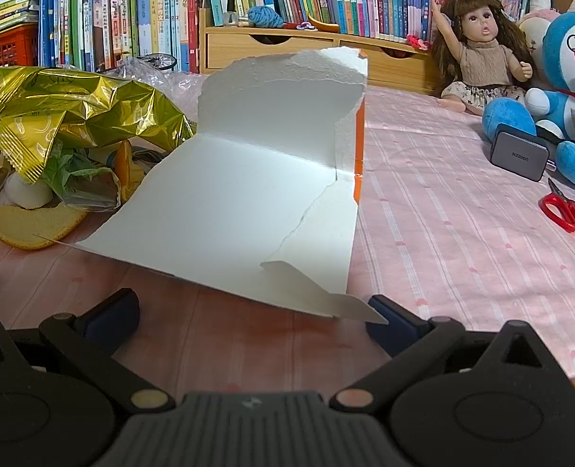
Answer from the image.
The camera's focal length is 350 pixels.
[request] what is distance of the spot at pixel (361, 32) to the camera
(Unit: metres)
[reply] 0.581 m.
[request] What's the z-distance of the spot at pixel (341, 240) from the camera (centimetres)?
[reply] 15.5 cm.
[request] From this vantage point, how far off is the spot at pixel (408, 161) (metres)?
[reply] 0.307 m.
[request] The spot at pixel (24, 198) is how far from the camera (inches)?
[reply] 7.0 in.
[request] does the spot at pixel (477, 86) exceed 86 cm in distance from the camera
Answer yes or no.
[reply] No.
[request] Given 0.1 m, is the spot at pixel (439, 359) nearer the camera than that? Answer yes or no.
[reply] Yes.
